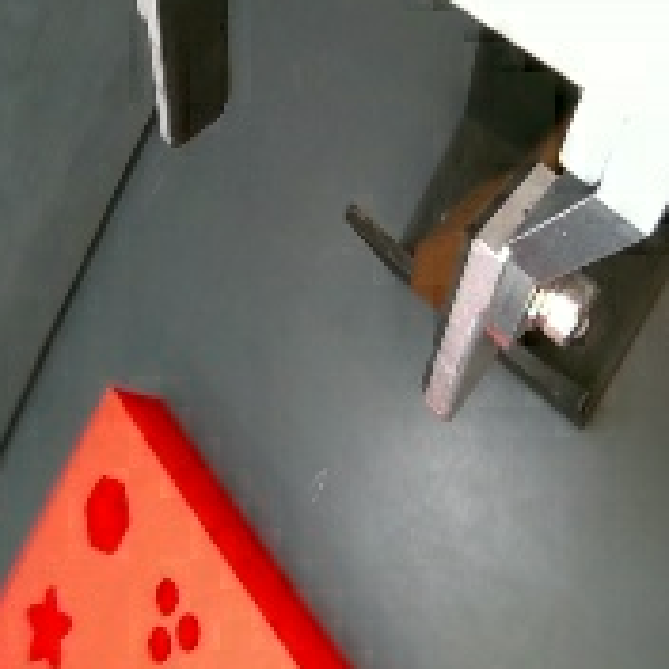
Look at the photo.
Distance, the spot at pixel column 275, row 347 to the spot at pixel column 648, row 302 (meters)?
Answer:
Somewhere around 0.201 metres.
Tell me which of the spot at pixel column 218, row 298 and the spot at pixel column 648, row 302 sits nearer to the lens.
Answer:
The closer one is the spot at pixel column 648, row 302.
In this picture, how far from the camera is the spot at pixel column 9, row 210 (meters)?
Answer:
Somewhere near 0.415 metres.
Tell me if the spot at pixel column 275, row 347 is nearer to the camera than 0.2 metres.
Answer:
No.
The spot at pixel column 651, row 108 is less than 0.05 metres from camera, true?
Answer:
No.
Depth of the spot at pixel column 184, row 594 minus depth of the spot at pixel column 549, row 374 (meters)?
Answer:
The spot at pixel column 184, row 594 sits 0.065 metres further back.
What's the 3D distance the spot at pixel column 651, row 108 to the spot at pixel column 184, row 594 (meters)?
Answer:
That's roughly 0.300 metres.
